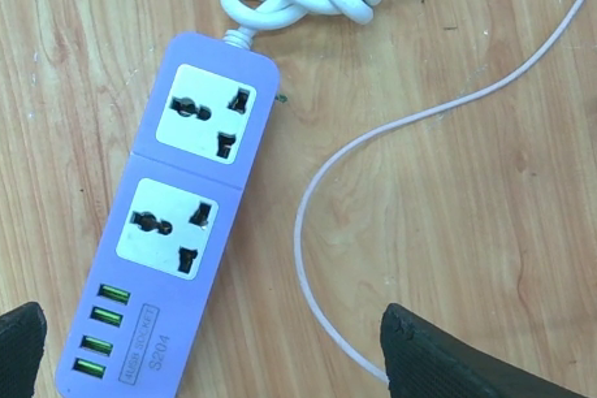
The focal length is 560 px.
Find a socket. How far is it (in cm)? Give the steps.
Position in the image: (182, 185)
Endpoints: (111, 209), (224, 247)
Apparent size = √((224 − 111)² + (247 − 209)²) = 119 px
Real size ≈ 4.8 cm
Depth = focal length × real size ÷ apparent size = 560 × 4.8 ÷ 119 = 22.6 cm
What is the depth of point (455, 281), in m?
0.260
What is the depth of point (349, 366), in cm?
25.7
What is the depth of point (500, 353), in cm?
26.0
